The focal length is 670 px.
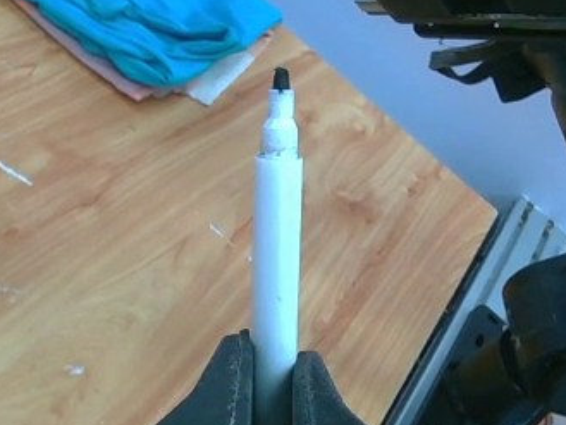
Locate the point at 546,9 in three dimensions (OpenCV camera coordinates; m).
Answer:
(0.062, -0.047, 0.162)

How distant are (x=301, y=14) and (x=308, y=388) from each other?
70.3cm

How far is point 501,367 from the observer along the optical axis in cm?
45.4

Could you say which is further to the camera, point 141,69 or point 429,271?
point 429,271

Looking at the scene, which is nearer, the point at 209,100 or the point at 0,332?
the point at 0,332

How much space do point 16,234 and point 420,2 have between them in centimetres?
31.7

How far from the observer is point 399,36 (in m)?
0.732

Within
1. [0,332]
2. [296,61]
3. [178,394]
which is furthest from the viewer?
[296,61]

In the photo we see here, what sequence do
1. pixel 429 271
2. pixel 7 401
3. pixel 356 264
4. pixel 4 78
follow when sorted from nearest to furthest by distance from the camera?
pixel 7 401 → pixel 4 78 → pixel 356 264 → pixel 429 271

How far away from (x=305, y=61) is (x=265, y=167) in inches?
23.69

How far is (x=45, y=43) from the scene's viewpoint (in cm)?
53.3

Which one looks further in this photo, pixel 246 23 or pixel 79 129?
pixel 246 23

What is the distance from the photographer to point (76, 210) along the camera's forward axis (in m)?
0.446

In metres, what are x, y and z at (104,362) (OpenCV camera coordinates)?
(-0.105, 0.087, 0.385)

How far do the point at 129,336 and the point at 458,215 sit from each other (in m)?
0.379

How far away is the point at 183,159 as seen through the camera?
525mm

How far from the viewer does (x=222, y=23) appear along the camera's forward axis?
0.593m

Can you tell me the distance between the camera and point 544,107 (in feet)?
2.287

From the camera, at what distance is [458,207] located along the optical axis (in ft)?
2.220

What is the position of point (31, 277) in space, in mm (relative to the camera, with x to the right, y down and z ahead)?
(-150, 39, 398)

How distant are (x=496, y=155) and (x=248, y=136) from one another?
0.307 meters

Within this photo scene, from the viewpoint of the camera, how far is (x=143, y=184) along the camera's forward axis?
490mm

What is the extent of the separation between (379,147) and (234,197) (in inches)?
7.98
